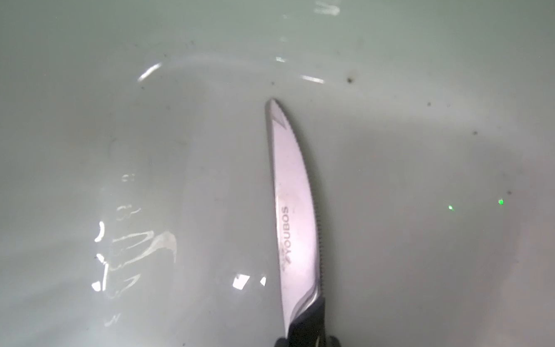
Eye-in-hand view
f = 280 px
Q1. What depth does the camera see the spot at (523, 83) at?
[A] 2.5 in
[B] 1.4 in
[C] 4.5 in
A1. A

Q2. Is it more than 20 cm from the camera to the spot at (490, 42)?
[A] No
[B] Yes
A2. A

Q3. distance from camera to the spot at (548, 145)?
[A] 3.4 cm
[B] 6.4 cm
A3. B

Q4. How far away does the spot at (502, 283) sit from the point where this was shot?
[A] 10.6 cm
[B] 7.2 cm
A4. B

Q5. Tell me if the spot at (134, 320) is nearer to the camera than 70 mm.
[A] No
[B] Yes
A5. A

